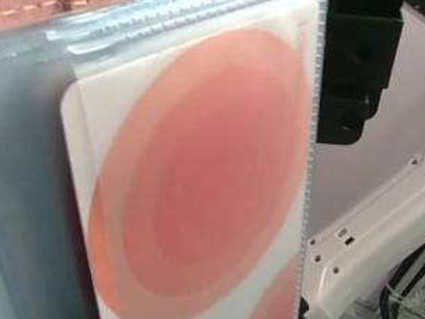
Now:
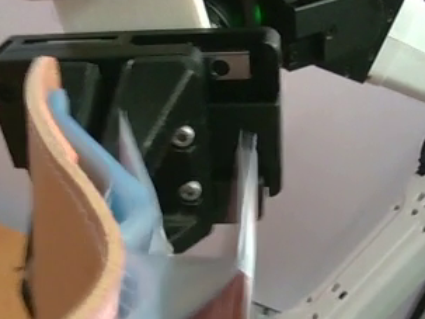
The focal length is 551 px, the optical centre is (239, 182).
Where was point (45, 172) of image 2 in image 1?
moved
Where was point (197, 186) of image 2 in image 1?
moved
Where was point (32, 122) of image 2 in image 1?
moved
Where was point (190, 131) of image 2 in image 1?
moved
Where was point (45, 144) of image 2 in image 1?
moved
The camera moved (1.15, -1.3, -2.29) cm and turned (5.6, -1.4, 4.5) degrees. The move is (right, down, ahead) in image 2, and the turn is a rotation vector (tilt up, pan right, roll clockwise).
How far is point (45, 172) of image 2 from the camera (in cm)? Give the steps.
Match in image 1: it moved, so can't triangulate
Depth: about 10.6 cm
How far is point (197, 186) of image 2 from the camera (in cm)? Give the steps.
Match in image 1: it moved, so can't triangulate
Depth: about 17.7 cm
